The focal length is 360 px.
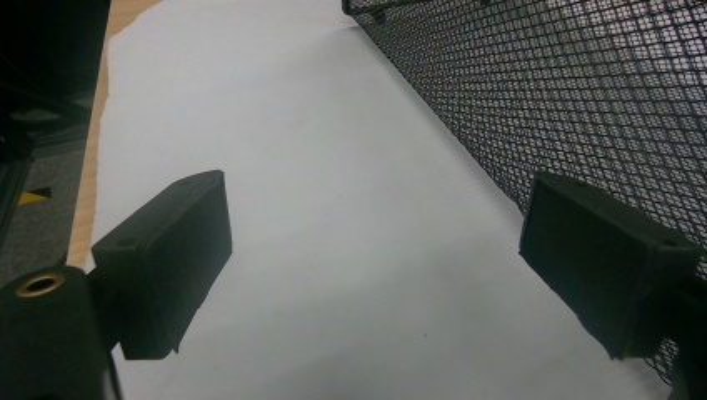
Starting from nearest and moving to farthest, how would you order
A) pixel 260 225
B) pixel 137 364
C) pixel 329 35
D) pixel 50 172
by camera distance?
pixel 137 364 < pixel 260 225 < pixel 329 35 < pixel 50 172

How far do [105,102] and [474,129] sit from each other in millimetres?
229

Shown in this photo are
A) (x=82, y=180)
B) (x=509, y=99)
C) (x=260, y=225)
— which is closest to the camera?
(x=260, y=225)

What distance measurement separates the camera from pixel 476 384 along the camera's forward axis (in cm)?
12.1

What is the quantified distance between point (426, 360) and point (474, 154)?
11.2cm

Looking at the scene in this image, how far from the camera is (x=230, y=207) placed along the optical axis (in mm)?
172

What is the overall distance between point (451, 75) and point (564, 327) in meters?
0.17

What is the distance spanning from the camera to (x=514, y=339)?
0.13 metres

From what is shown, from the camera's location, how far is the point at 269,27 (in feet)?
0.97

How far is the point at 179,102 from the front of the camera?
227mm

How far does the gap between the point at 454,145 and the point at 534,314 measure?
0.10 meters

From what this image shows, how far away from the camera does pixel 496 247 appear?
0.16m

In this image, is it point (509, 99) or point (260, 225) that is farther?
point (509, 99)

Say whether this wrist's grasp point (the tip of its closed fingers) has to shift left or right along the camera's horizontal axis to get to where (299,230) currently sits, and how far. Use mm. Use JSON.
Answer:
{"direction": "left", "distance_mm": 34}

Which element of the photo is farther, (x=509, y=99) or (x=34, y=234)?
(x=34, y=234)

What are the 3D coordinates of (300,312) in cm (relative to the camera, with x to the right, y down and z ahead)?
(-1.9, 4.3, 13.8)

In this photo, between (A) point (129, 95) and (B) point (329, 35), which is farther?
(B) point (329, 35)

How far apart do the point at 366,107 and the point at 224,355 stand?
15.8 cm

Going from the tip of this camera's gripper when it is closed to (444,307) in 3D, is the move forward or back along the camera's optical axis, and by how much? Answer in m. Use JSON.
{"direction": "forward", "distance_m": 0.027}

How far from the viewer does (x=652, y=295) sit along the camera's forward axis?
0.222ft

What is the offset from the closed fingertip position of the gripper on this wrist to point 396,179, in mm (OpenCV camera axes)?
(12, -17, 71)

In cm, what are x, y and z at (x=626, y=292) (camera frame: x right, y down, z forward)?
(5.5, 1.9, 7.1)

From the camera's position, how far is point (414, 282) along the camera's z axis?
146 mm

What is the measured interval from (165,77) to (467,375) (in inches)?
9.95

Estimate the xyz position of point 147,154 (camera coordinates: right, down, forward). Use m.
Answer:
(-0.112, -0.025, 0.196)

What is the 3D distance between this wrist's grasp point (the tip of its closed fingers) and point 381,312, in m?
0.04

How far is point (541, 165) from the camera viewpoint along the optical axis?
18.7 cm
